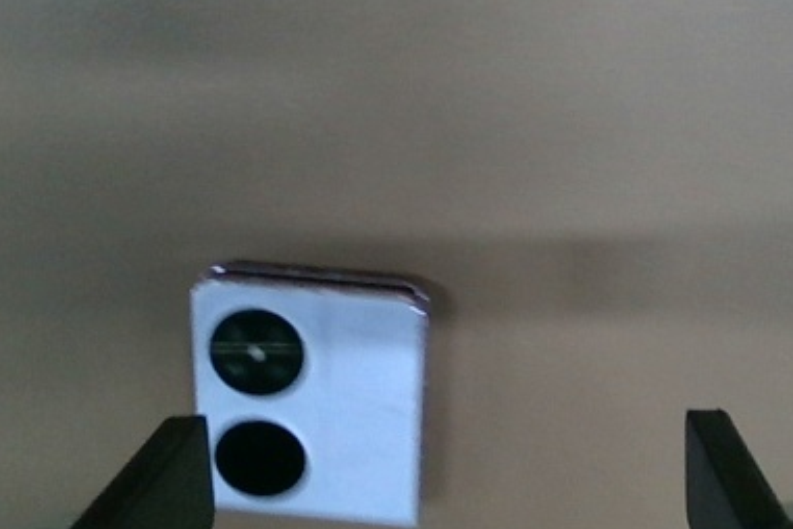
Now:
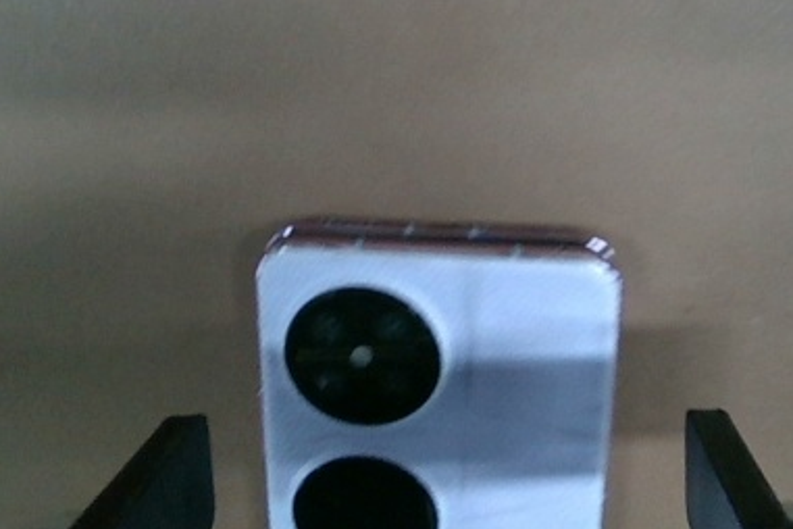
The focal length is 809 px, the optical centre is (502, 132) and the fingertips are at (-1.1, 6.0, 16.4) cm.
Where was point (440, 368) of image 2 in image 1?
[305, 363]
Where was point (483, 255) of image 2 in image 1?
[339, 292]
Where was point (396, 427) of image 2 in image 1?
[280, 401]
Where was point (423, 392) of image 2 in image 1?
[295, 378]
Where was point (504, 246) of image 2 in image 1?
[353, 287]
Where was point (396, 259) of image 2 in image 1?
[282, 292]
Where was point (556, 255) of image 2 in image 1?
[385, 295]
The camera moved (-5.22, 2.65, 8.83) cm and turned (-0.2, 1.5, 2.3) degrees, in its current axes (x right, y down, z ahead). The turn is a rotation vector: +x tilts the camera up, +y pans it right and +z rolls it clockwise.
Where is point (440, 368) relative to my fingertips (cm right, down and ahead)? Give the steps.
Match in image 1: (305, 363)
Lens distortion: small
With the camera's turn undone = (305, 363) rotated by (0.2, -1.5, -2.3) degrees = (292, 370)
Shift in x = 292 − 440 = -148 px
Pixels from centre = 292 − 502 = -210 px
Depth = (focal length × move right − pixels from centre × move ahead) ÷ shift = (809 × (-5.22) − (-210) × 8.83) ÷ (-148) = (-4222.98 − (-1854.3)) ÷ (-148) = -2368.68 ÷ (-148) = 16.0 cm
Right of the camera = (x − centre x) × depth ÷ focal length = (440 − 502) × 16.0 ÷ 809 = -1.2 cm
Down from the camera = (y − centre y) × depth ÷ focal length = (368 − 132) × 16.0 ÷ 809 = 4.7 cm
Offset = (right, down, depth) − fingertips = (-1.2, 4.7, 16.0) − (-1.1, 6.0, 16.4) = (-0.1, -1.3, -0.4) cm
Would closing now pinch that exact spot? maybe
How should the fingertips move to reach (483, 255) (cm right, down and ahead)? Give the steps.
Match in image 1: (339, 292)
Lens distortion: small
With the camera's turn undone = (339, 292) rotated by (0.2, -1.5, -2.3) degrees = (324, 297)
Shift in x = 324 − 483 = -159 px
Pixels from centre = 324 − 502 = -178 px
Depth = (focal length × move right − pixels from centre × move ahead) ÷ shift = (809 × (-5.22) − (-178) × 8.83) ÷ (-159) = (-4222.98 − (-1571.74)) ÷ (-159) = -2651.24 ÷ (-159) = 16.7 cm
Right of the camera = (x − centre x) × depth ÷ focal length = (483 − 502) × 16.7 ÷ 809 = -0.4 cm
Down from the camera = (y − centre y) × depth ÷ focal length = (255 − 132) × 16.7 ÷ 809 = 2.5 cm
Offset = (right, down, depth) − fingertips = (-0.4, 2.5, 16.7) − (-1.1, 6.0, 16.4) = (0.7, -3.5, 0.3) cm
Would closing now pinch that exact spot? no
